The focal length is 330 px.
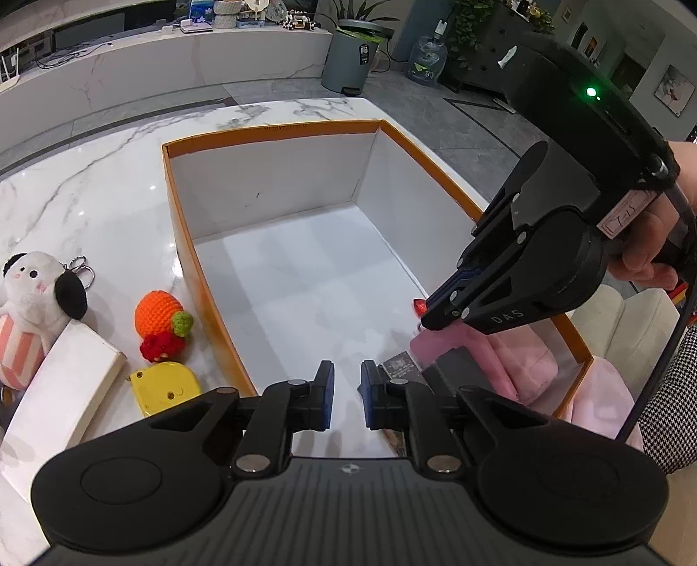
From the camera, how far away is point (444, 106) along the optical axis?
1.938 meters

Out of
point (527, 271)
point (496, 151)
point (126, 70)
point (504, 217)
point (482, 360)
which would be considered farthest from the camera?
point (496, 151)

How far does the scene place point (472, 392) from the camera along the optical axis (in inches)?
3.42

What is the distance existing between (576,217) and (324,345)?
203 millimetres

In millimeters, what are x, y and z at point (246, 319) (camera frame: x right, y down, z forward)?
(-84, 22, 247)

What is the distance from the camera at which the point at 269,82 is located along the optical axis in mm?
1537

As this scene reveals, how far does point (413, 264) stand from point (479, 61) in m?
2.595

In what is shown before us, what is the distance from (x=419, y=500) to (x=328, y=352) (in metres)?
0.206

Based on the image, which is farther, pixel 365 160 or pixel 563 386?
pixel 365 160

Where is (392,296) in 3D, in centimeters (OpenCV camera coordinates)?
(3.9, 0.5, 30.4)

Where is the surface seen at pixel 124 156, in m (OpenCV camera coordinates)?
(-0.302, -0.180, 0.322)

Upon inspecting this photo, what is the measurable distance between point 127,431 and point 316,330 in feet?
0.666

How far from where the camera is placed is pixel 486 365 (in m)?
0.197

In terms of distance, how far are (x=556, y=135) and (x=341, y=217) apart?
27.6 cm

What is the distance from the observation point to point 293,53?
4.649 ft

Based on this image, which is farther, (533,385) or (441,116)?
(441,116)

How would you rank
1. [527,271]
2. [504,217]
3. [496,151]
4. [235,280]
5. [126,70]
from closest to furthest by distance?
[527,271], [504,217], [235,280], [126,70], [496,151]

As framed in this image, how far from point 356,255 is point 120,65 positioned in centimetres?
166.7

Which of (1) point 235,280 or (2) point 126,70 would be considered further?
(2) point 126,70

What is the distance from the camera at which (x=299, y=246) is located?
30.7 cm

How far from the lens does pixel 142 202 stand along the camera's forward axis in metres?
0.291

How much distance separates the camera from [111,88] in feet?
3.334

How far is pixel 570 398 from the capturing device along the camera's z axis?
0.514ft
